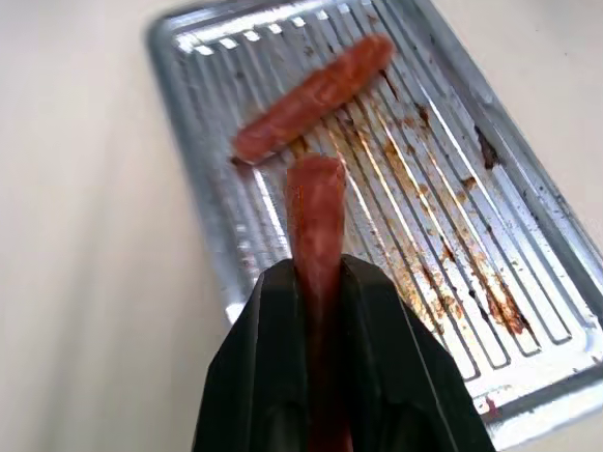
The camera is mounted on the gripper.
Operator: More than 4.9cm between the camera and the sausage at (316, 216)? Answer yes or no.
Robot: yes
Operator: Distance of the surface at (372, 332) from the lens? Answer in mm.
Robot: 64mm
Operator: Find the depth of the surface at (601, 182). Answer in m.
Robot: 0.182m
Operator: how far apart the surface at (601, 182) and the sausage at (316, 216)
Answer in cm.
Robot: 16.2cm
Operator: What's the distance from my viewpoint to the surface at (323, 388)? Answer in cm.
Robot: 7.6cm
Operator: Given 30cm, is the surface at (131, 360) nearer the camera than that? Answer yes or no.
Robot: yes
